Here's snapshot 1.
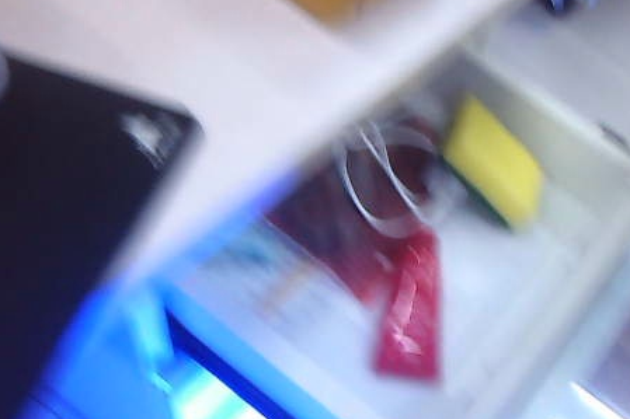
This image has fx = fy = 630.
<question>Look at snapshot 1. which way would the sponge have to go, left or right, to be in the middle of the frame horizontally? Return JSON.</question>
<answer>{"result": "left"}</answer>
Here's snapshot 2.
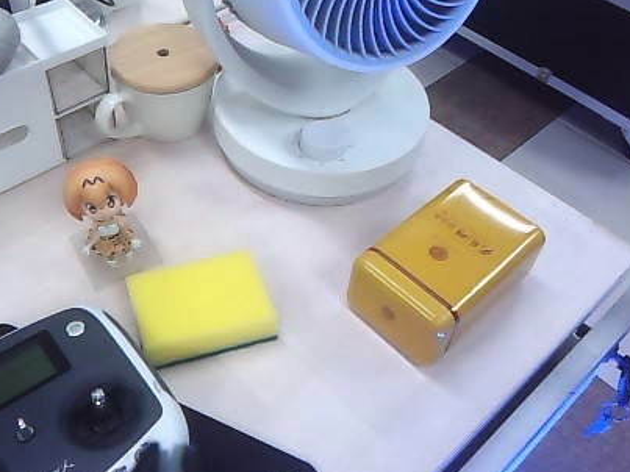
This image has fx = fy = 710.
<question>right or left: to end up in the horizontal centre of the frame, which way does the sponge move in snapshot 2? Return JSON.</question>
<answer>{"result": "right"}</answer>
